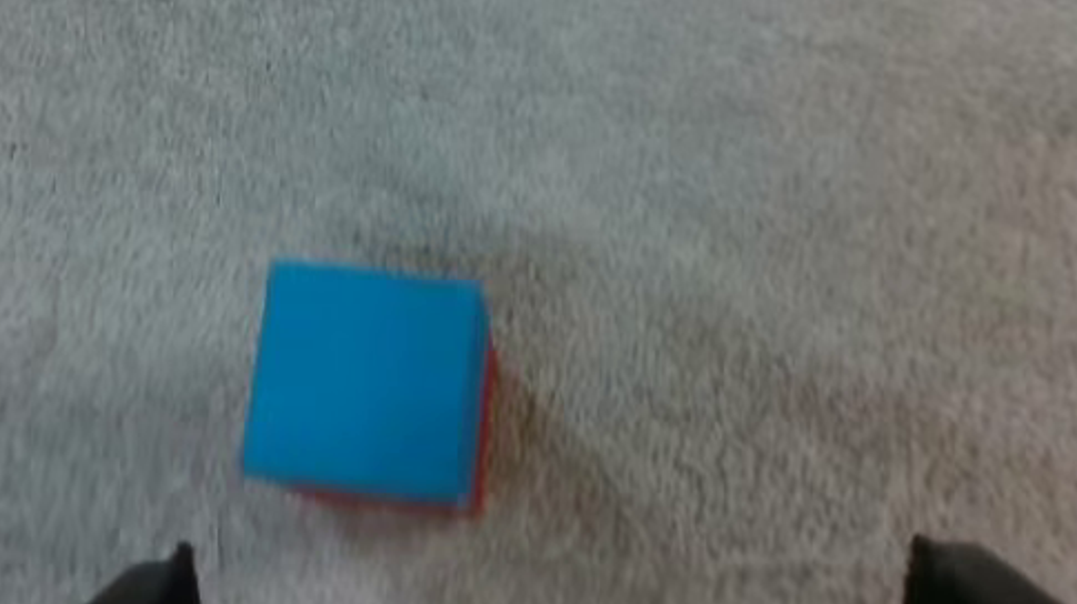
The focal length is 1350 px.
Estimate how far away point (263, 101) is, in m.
0.343
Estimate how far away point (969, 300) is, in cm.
32.5
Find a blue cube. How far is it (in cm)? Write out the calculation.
Location: (367, 383)
Edges: (359, 498), (387, 271)
Apparent span = sqrt((387 - 359)^2 + (498 - 271)^2) = 229 px
Actual span ≈ 4.2 cm
Depth = focal length * actual span / apparent span = 1350 * 4.2 / 229 = 24.8 cm
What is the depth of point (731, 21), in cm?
34.3
